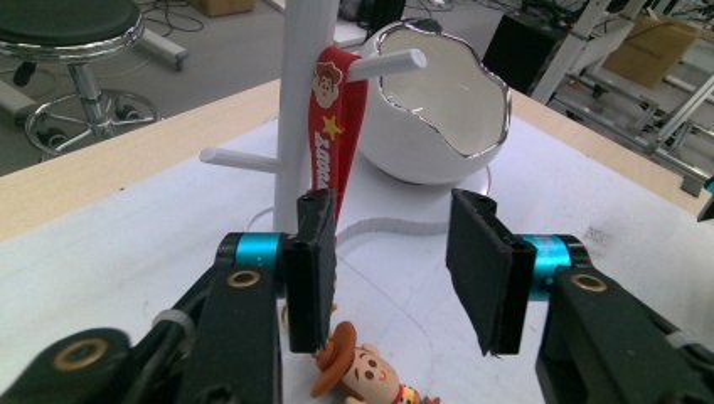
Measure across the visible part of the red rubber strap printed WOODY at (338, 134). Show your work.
Real size: about 2.3 cm
Opposite edges: (308, 131), (358, 137)
Size in pixels = sqrt((358 - 308)^2 + (137 - 131)^2) = 50 px
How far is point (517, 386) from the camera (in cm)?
22.1
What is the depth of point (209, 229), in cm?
25.1
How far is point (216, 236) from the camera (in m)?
0.249
